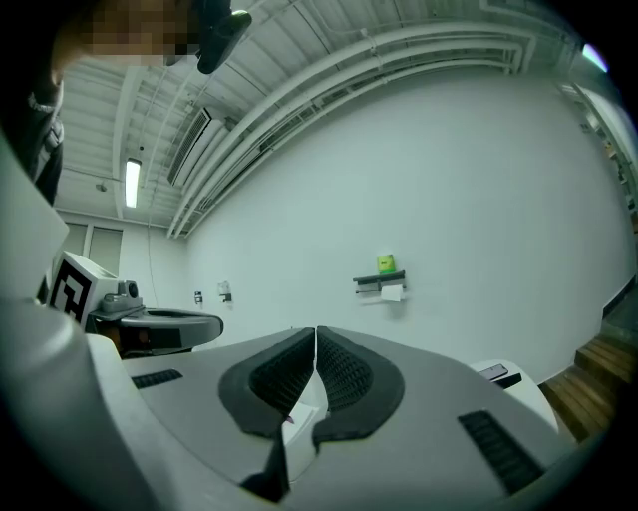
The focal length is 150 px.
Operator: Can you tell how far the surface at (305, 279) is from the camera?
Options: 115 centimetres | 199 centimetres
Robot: 115 centimetres
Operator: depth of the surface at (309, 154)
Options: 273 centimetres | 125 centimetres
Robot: 125 centimetres
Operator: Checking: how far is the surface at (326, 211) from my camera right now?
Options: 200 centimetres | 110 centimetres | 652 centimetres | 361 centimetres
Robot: 110 centimetres
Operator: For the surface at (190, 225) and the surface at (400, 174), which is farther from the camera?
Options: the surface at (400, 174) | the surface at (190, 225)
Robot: the surface at (190, 225)
